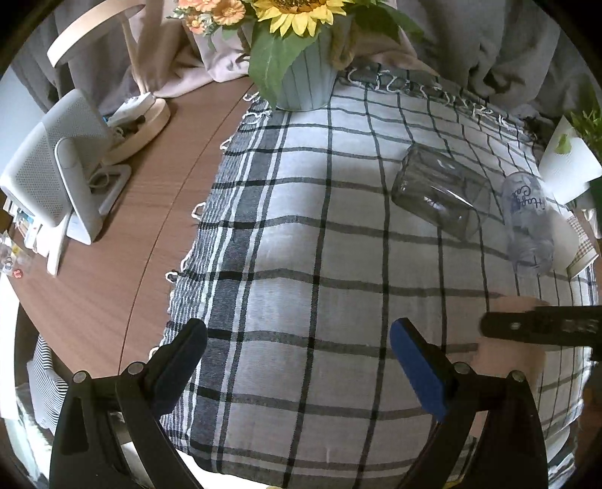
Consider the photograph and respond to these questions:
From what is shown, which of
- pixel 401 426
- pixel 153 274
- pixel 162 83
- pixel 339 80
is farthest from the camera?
pixel 162 83

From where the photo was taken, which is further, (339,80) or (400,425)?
(339,80)

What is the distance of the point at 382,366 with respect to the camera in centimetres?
16.2

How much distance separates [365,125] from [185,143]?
0.878 feet

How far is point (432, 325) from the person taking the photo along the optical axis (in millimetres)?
171

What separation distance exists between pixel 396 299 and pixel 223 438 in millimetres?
192

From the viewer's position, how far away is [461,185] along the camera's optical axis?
0.164m

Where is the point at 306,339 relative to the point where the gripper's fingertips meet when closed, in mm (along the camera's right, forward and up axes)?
(7, 44, -32)

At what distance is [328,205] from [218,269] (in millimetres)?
121

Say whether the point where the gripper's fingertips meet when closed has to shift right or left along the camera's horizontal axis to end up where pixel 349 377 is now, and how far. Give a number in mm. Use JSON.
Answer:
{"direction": "right", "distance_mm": 40}

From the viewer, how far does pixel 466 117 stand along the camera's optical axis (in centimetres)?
29.9

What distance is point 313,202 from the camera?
22.5cm

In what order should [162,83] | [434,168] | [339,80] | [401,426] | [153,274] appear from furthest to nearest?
[162,83]
[339,80]
[153,274]
[434,168]
[401,426]

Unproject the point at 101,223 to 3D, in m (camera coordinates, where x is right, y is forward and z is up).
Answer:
(-0.266, 0.225, 0.043)

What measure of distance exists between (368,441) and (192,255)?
23.3 centimetres

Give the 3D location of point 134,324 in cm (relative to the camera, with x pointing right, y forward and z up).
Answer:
(-16.8, 18.7, -7.2)

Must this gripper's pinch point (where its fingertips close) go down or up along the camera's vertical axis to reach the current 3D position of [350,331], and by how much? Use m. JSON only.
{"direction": "down", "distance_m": 0.027}

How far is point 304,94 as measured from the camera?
0.270 meters

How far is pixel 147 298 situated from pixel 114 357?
0.084m

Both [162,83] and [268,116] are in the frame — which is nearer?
[268,116]

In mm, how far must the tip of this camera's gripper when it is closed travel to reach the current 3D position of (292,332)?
54

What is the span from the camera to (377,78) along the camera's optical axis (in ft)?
1.034

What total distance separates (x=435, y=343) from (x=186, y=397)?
22.2 cm

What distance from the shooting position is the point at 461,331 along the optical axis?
0.165 m

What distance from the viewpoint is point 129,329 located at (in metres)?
0.184

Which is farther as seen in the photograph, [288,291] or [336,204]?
[336,204]

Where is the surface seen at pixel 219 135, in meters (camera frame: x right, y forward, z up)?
(-0.114, 0.292, 0.175)
